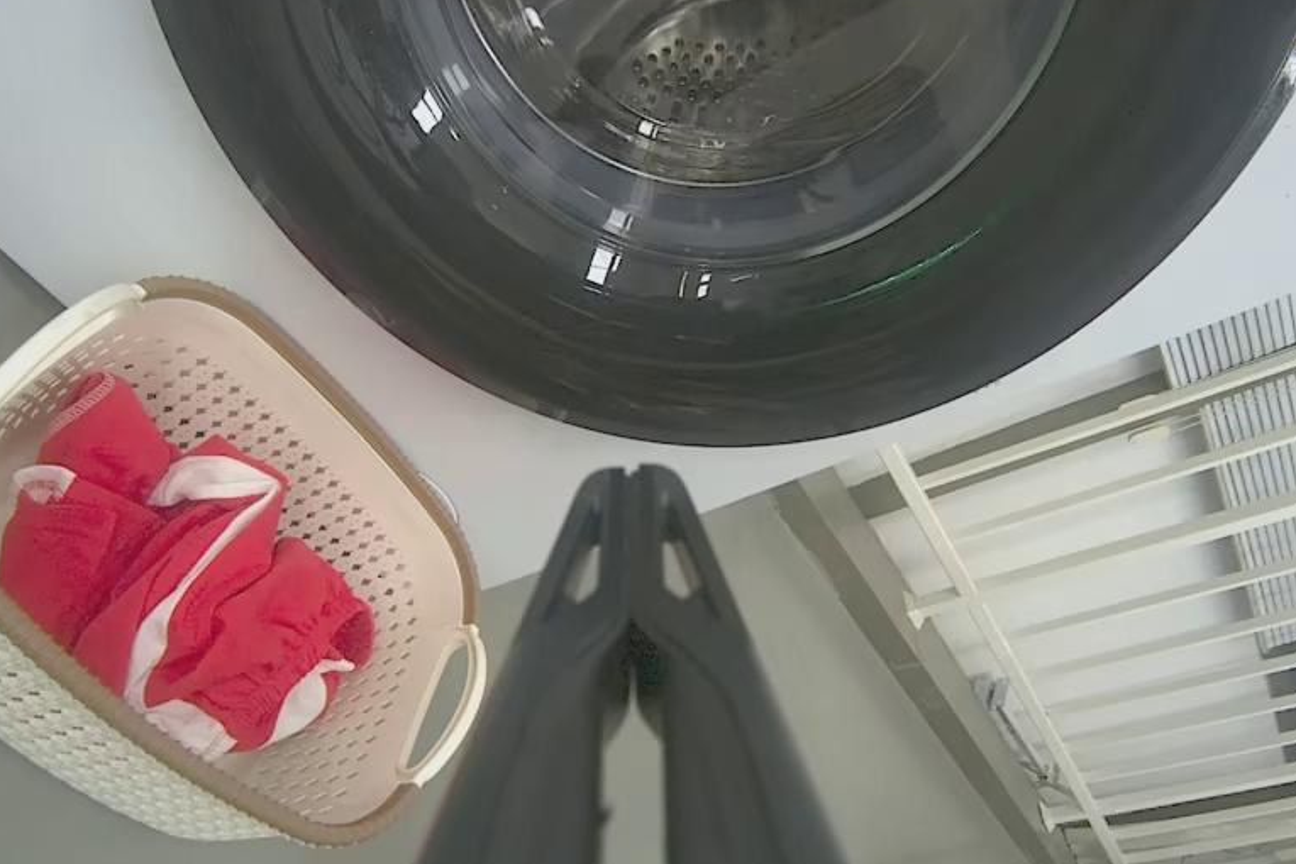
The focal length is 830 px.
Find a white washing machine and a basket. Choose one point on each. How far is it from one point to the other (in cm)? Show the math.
White washing machine: at (732, 105), depth ≈ 45.3 cm
Basket: at (175, 334), depth ≈ 49.3 cm
Offset in the image plane ≈ 35.4 cm
Depth offset = 49.3 − 45.3 = 4.0 cm
Distance = √(offset in the image plane² + depth offset²) = √(35.4² + 4.0²) = 35.6 cm
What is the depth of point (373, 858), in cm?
60.1
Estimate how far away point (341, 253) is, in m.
0.436
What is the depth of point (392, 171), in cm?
41.6
